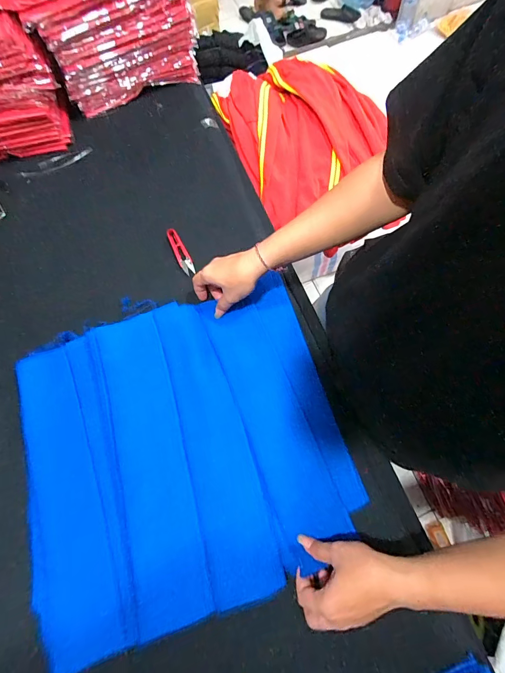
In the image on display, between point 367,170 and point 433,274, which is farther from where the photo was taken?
point 433,274

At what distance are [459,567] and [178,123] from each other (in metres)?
0.94

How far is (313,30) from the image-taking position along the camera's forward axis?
1866 mm

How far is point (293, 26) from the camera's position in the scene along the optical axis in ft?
6.11

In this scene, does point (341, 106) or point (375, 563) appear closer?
point (375, 563)

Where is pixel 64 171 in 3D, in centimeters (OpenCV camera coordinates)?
(-40.9, -37.1, 71.4)

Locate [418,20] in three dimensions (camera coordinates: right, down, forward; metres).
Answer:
(0.955, -1.813, 1.670)

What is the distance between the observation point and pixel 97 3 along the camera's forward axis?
21.79 inches

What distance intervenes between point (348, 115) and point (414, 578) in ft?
3.43

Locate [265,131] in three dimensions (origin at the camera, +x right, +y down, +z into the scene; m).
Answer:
(0.042, -0.601, 0.904)

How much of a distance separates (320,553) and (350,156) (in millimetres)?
944

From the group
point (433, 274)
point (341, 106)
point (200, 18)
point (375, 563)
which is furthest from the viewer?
point (200, 18)

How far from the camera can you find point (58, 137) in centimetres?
69.9

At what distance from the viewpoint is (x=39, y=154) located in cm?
71.7

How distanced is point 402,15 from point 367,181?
7.219ft

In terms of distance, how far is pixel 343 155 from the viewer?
2.986ft

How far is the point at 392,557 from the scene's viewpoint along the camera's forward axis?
1.360 feet

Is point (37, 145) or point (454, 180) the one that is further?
point (37, 145)

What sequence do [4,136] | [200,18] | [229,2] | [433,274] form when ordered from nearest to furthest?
[433,274]
[4,136]
[200,18]
[229,2]

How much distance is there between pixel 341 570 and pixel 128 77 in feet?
3.14

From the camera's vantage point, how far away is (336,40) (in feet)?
5.99

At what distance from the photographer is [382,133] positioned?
34.42 inches

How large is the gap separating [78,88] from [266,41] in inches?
40.90
